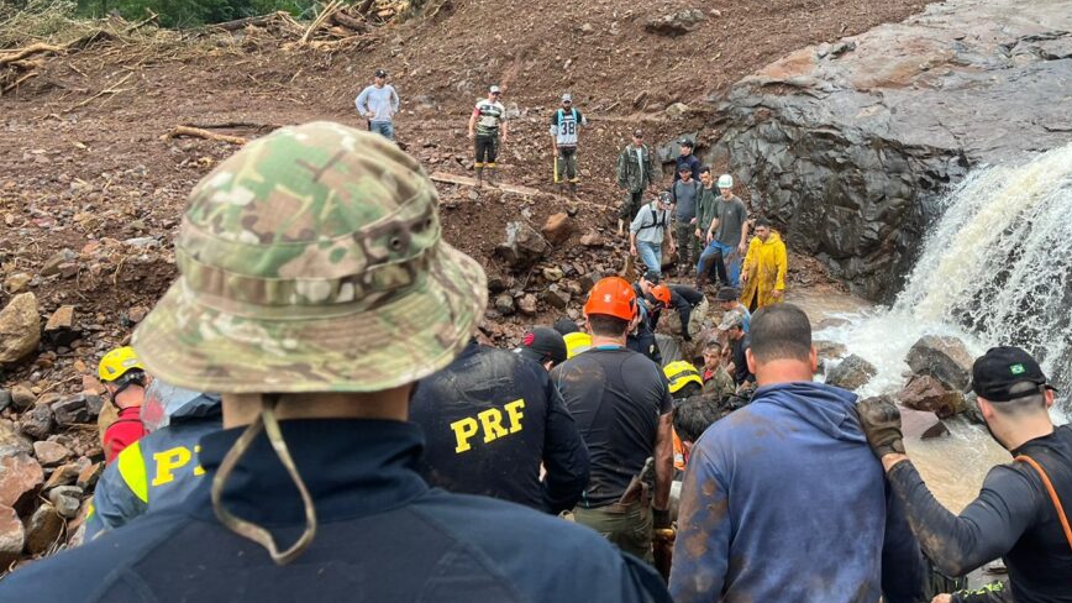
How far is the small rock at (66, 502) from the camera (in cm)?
565.2
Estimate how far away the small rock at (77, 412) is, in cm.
692.2
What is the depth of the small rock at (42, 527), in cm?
534.0
